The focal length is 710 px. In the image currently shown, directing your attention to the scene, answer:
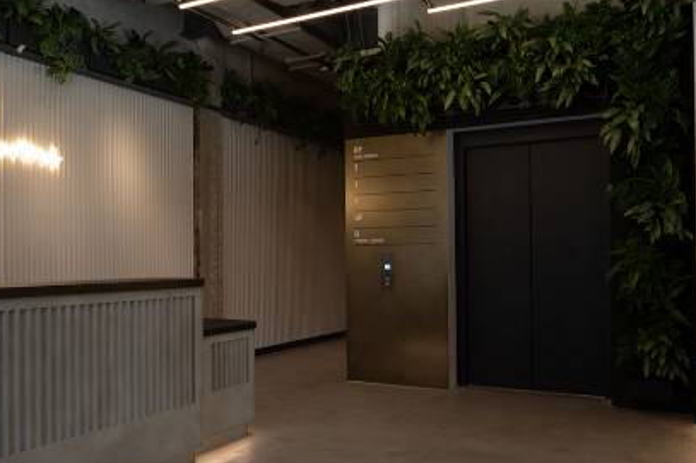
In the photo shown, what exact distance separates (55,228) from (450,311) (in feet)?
13.2

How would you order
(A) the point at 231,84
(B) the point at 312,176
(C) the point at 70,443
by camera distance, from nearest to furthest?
(C) the point at 70,443 → (A) the point at 231,84 → (B) the point at 312,176

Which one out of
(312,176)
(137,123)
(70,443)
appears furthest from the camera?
(312,176)

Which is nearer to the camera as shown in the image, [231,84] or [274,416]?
[274,416]

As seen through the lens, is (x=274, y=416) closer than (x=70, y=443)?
No

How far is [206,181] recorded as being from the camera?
887cm

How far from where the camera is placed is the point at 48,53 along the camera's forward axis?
20.9ft

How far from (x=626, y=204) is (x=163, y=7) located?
18.7 ft

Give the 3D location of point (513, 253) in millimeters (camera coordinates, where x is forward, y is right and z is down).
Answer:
(7353, 1620, 229)

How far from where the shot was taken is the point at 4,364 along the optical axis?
10.4 ft

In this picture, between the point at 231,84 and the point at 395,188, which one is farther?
the point at 231,84

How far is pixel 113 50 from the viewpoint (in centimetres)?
717

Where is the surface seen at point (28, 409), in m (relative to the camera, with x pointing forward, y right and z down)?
(3.27, -1.56, 0.87)

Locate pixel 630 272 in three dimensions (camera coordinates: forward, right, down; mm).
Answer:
(6422, 2372, 358)

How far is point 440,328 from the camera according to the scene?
7.27 meters

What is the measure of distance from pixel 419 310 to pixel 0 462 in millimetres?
4832

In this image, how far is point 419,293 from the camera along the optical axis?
734 cm

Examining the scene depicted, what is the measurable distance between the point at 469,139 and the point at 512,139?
42 cm

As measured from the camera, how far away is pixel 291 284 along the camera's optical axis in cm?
1065

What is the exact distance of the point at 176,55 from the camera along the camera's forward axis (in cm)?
814

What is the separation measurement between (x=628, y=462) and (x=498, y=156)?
11.3ft

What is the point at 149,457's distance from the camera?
403 cm

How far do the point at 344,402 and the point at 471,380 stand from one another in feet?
5.17
